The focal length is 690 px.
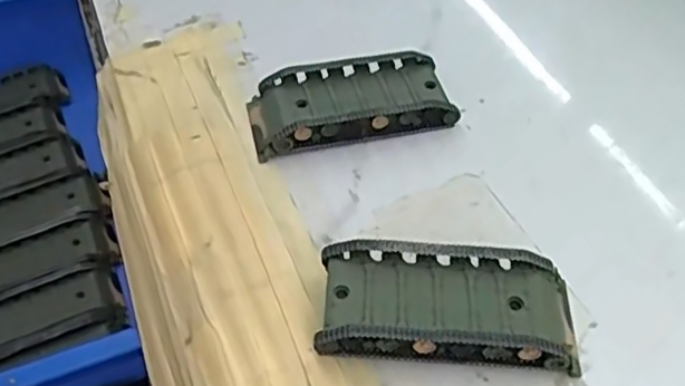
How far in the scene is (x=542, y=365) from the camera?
0.254 m

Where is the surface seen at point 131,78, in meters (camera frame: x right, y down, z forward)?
(-0.114, -0.061, 0.373)

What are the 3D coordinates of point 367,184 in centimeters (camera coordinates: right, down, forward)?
(1.2, -0.4, 32.3)

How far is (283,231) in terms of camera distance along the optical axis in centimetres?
30.3

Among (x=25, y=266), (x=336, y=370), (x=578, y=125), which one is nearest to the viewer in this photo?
(x=336, y=370)

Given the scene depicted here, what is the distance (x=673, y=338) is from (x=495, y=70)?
165mm

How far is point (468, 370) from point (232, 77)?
0.653 feet

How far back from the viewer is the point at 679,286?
0.286 meters

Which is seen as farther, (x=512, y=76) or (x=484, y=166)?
(x=512, y=76)

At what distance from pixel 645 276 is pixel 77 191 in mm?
406

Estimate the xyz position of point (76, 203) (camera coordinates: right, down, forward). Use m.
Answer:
(-0.199, 0.008, 0.520)

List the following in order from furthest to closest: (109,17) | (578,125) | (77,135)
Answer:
(77,135) > (109,17) > (578,125)

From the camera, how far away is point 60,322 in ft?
1.505

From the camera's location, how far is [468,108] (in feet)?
1.159

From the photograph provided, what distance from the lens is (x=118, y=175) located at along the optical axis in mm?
337

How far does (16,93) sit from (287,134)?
37.1 cm

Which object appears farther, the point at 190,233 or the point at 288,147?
the point at 288,147

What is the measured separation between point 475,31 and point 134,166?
20.1 centimetres

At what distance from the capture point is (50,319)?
461 millimetres

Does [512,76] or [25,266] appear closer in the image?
[512,76]

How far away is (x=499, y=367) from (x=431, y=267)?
45mm

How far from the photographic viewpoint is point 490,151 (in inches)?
13.19

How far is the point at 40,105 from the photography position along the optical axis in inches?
22.98
